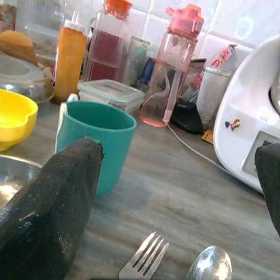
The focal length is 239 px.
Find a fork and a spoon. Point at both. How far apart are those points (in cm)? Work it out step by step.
Fork: at (146, 257), depth ≈ 22.0 cm
Spoon: at (209, 265), depth ≈ 21.0 cm
Difference across the image ≈ 5.7 cm
Depth difference = 22.0 - 21.0 = 1.0 cm
Straight-line distance = √(difference across the image² + depth difference²) = √(5.7² + 1.0²) = 5.8 cm
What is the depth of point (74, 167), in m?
0.072
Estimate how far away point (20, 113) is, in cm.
32.9
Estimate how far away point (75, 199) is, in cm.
7.2
